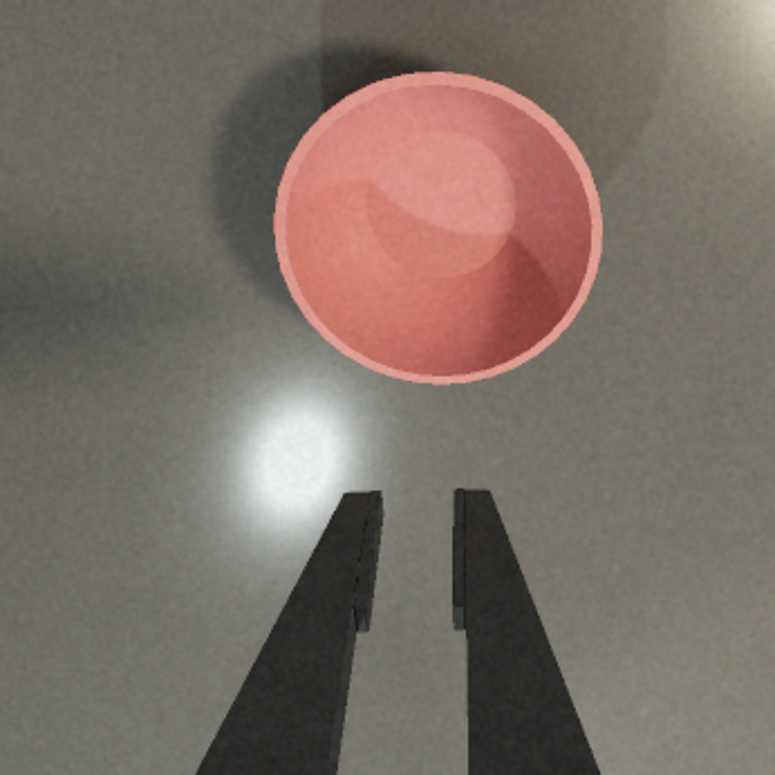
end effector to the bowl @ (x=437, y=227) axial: 11 centimeters
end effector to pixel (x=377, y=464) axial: 12 centimeters
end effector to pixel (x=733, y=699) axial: 13 centimeters
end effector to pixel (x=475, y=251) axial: 11 centimeters
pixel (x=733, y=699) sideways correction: right by 16 centimeters
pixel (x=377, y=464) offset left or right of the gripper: left by 3 centimeters
